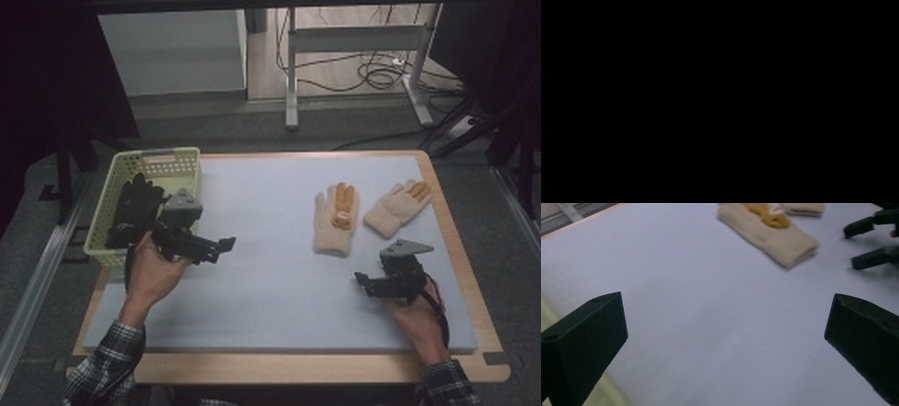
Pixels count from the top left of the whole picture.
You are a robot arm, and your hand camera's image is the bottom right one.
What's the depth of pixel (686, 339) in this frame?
Around 24 centimeters.
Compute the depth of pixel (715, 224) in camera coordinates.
Around 35 centimeters.
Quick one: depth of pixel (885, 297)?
Around 29 centimeters.
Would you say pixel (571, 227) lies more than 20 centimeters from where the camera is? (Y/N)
Y.
